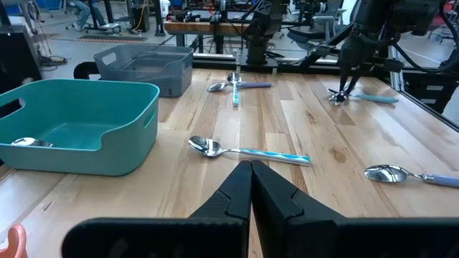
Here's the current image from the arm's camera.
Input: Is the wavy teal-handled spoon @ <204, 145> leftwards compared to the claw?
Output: Yes.
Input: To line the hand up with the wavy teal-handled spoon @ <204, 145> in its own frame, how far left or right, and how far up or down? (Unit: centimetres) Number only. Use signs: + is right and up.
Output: [-4.9, -8.1]
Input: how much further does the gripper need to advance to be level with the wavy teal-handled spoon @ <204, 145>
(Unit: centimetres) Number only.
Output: 21.6
